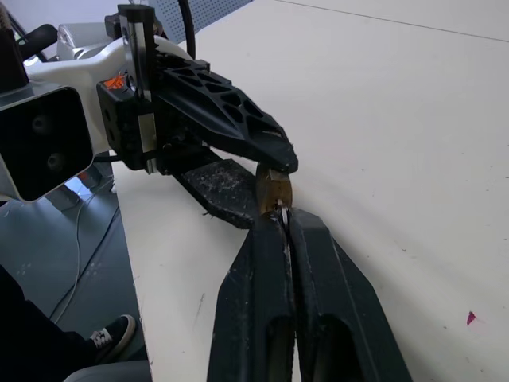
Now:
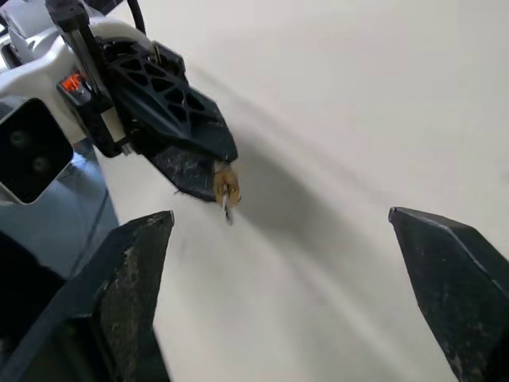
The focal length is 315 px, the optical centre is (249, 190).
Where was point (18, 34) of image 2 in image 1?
[67, 45]
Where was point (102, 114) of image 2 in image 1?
[139, 118]
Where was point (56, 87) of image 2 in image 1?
[96, 87]
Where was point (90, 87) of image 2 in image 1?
[133, 89]
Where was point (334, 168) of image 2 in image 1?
[368, 218]
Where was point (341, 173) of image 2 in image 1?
[376, 223]
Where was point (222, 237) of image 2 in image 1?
hidden
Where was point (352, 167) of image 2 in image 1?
[389, 219]
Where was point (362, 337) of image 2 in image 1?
out of view
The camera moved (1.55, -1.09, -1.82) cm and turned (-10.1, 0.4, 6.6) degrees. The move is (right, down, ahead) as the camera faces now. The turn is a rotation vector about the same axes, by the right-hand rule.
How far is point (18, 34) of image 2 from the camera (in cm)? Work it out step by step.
In image 1: (67, 45)
Lens distortion: small
With the camera's turn undone = (67, 45) rotated by (10.1, -0.4, -6.6) degrees = (25, -4)
Parallax in y = -4 - 34 = -38 px
Pixels from centre = -4 - 190 = -194 px
Depth = (focal length · move down - pixels from centre · move ahead) / parallax = (315 · (-1.09) - (-194) · (-1.82)) / (-38) = (-343.35 - 353.08) / (-38) = -696.43 / (-38) = 18.3 cm
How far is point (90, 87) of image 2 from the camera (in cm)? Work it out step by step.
In image 1: (133, 89)
Lens distortion: small
With the camera's turn undone = (133, 89) rotated by (10.1, -0.4, -6.6) degrees = (107, 39)
Parallax in y = 39 - 87 = -48 px
Pixels from centre = 39 - 190 = -151 px
Depth = (focal length · move down - pixels from centre · move ahead) / parallax = (315 · (-1.09) - (-151) · (-1.82)) / (-48) = (-343.35 - 274.82) / (-48) = -618.17 / (-48) = 12.9 cm
